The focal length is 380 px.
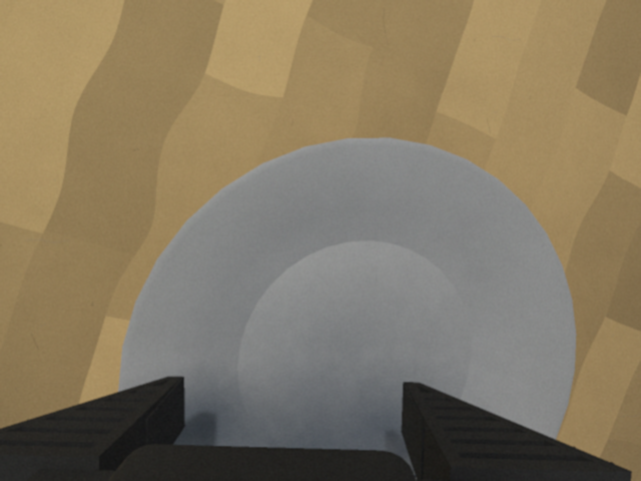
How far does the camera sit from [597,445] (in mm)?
223

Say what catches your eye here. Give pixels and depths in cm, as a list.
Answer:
- plate [355,301]: 17.9 cm

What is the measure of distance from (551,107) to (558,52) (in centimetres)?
2.7

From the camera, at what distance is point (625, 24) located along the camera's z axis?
197mm

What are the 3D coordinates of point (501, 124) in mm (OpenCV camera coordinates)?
(91, -58, 189)

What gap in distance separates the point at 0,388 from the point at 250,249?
0.119m

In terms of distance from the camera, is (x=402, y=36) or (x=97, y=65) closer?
(x=97, y=65)

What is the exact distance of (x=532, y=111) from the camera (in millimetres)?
192

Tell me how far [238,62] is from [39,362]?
153 mm

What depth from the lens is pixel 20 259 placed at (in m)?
0.153

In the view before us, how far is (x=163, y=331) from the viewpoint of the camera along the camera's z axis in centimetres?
15.0

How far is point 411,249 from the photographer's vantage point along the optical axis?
18.2 cm

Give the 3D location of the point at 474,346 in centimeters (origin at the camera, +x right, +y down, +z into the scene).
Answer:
(7.9, 5.5, 19.4)

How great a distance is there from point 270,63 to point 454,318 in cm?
14.9

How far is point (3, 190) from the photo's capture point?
15.0 cm

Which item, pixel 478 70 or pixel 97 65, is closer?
pixel 97 65

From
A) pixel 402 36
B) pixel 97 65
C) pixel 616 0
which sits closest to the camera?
pixel 97 65

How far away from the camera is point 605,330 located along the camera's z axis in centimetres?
21.5
